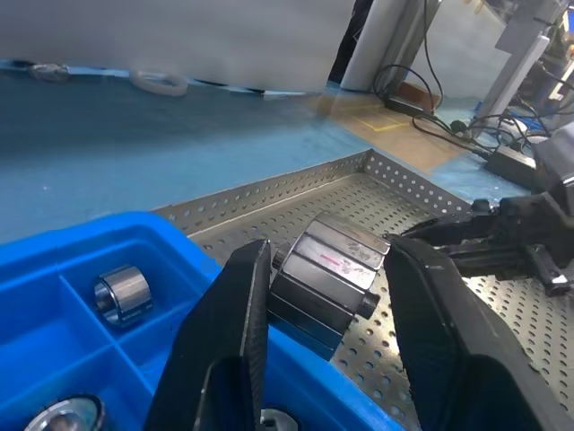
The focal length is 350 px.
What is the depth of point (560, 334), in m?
0.347
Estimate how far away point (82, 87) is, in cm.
49.0
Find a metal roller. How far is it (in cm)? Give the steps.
Pixel: (326, 276)
Edges: (290, 335), (360, 227)
Size in pixels = √((360 − 290)² + (335 − 227)²) = 129 px
Actual size ≈ 3.4 cm
Distance from the camera = focal length × actual size ÷ size in pixels = 350 × 3.4 ÷ 129 = 9.2 cm
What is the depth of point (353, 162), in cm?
52.2
